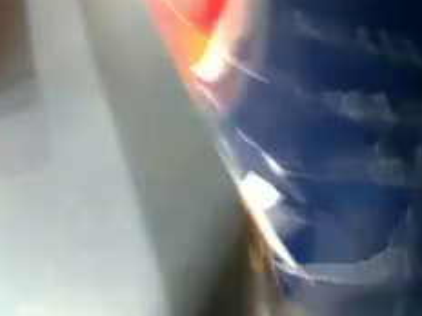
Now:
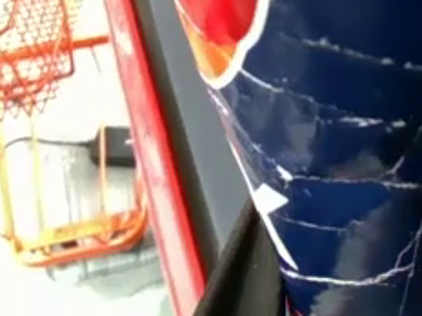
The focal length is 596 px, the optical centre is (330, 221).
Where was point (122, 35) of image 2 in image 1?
out of view
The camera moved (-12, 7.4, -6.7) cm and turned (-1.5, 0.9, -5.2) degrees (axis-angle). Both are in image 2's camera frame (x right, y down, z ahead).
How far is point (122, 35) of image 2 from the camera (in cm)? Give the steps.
Same point in image 1: out of view, so can't triangulate
Depth by eye ≈ 32.2 cm
